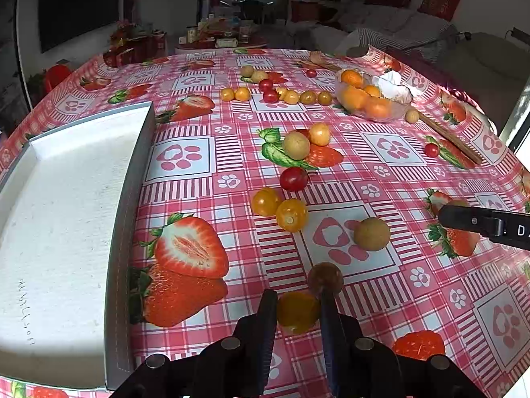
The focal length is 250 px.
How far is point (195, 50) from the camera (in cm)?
123.8
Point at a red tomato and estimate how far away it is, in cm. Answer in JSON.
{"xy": [294, 179], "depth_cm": 19.6}
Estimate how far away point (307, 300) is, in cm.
11.3
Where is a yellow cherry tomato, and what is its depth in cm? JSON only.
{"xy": [297, 312], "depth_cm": 10.9}
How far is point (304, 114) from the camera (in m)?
0.30
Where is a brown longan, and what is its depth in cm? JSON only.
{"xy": [325, 278], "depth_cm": 14.3}
